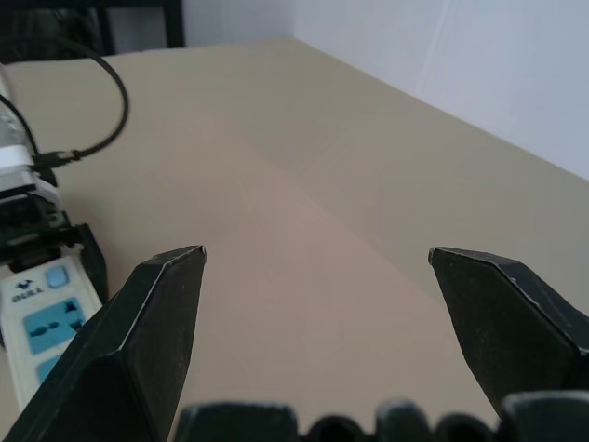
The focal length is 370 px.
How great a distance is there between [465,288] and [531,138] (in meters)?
0.597

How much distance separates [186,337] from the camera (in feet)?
0.279

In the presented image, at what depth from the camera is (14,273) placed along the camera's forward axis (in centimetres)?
26.5

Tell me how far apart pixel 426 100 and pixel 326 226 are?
1.404 ft

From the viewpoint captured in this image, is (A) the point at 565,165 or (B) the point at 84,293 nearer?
(B) the point at 84,293

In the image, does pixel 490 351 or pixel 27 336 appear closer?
pixel 490 351

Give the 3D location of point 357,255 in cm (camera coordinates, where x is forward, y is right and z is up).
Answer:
(36.9, 6.3, -3.4)

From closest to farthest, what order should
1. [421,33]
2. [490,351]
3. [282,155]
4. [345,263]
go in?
[490,351], [345,263], [282,155], [421,33]

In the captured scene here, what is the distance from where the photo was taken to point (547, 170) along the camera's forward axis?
1.875 feet

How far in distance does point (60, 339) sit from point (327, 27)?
0.798 m

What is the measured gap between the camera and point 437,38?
63.4 centimetres

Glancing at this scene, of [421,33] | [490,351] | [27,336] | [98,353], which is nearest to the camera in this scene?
[98,353]

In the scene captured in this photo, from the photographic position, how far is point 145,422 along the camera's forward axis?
0.202 ft

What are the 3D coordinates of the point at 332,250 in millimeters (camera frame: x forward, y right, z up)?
(370, 38, -30)

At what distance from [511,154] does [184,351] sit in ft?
2.151

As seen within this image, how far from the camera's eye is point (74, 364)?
5.6cm

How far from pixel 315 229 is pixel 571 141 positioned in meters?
0.418

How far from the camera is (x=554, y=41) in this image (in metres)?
0.508

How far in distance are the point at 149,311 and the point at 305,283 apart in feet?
0.903

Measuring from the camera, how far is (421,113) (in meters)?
0.681

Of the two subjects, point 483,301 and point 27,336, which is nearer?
point 483,301

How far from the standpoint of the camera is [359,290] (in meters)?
0.336

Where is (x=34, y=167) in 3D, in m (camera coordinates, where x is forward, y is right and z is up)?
(0.259, -0.186, 0.039)
